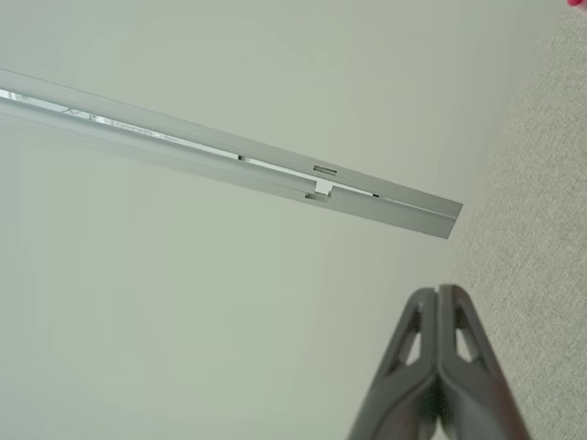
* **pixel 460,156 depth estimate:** 735 mm
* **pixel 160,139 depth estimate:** 805 mm
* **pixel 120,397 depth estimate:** 1101 mm
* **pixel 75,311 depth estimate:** 1000 mm
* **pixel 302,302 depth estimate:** 921 mm
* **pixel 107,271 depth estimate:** 946 mm
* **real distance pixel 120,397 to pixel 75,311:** 228 mm
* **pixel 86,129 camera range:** 814 mm
